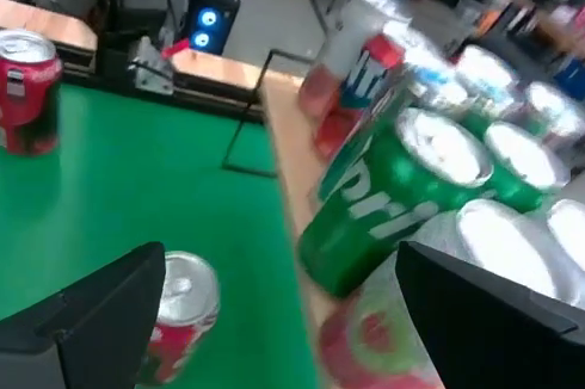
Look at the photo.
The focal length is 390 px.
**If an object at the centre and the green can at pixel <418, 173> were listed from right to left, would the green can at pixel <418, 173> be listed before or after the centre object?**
Before

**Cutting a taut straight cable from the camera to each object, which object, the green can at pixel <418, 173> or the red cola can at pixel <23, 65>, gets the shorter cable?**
The green can

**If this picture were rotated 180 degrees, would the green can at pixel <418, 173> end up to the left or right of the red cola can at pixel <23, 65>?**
Left

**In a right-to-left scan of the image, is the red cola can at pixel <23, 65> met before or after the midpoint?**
After

